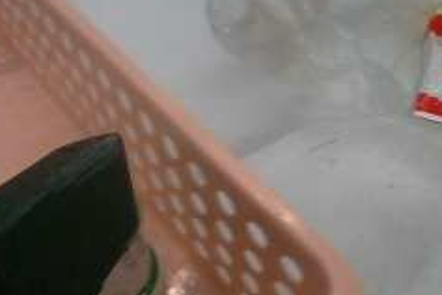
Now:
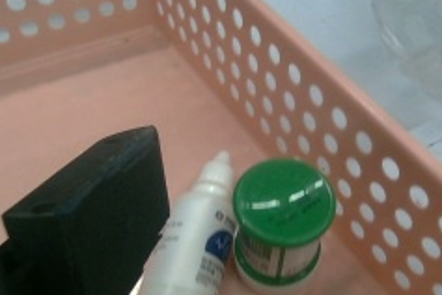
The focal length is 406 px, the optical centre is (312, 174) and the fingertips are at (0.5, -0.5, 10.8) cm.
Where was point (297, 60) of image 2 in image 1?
[124, 86]
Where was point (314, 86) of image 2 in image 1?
[143, 114]
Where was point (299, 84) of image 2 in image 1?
[131, 112]
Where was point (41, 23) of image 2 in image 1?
out of view
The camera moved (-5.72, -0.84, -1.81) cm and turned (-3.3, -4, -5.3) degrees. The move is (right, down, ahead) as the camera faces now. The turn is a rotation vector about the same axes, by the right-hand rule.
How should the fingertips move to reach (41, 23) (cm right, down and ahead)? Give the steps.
Same point in image 1: out of view, so can't triangulate
Depth by eye ≈ 23.4 cm
Right of the camera = (x - centre x) × depth / focal length = (41 - 312) × 23.4 / 406 = -15.6 cm
Down from the camera = (y - centre y) × depth / focal length = (23 - 174) × 23.4 / 406 = -8.7 cm
Offset = (right, down, depth) - fingertips = (-15.6, -8.7, 23.4) - (0.5, -0.5, 10.8) = (-16.1, -8.2, 12.6) cm
If I closed now, would that point be between the fingertips? no
